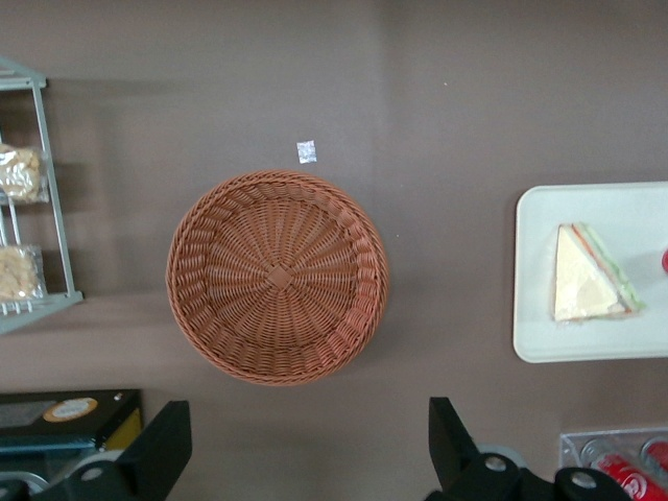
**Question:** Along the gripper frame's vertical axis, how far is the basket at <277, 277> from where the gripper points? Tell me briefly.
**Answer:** Move 4.6 cm down.

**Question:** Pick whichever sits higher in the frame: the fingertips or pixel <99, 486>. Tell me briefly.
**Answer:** The fingertips are higher in the frame.

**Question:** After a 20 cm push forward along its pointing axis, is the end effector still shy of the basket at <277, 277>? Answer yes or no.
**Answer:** yes

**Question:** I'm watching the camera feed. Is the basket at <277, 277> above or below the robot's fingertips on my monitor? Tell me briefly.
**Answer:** The basket at <277, 277> appears above the robot's fingertips in the photo.

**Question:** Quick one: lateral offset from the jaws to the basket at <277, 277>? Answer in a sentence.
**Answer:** The side offset from the fingertips to the basket at <277, 277> works out to 7.1 cm left.

